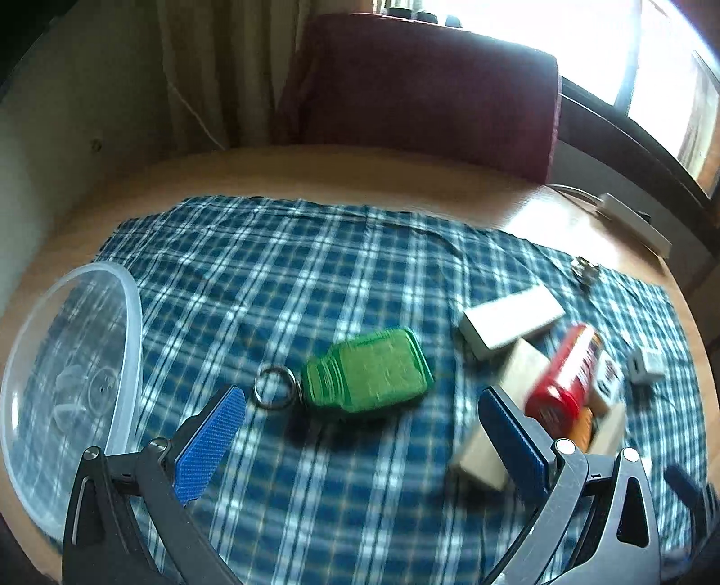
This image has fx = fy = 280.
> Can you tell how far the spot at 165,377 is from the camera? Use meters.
0.142 meters from the camera.
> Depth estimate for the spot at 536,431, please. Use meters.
About 0.069 meters.
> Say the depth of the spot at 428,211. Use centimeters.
26.0 centimeters or so.
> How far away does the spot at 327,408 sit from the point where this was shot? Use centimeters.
Approximately 12.6 centimeters.
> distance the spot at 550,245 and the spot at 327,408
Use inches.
Close to 11.0 inches.
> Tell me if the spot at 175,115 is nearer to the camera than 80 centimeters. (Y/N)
Y
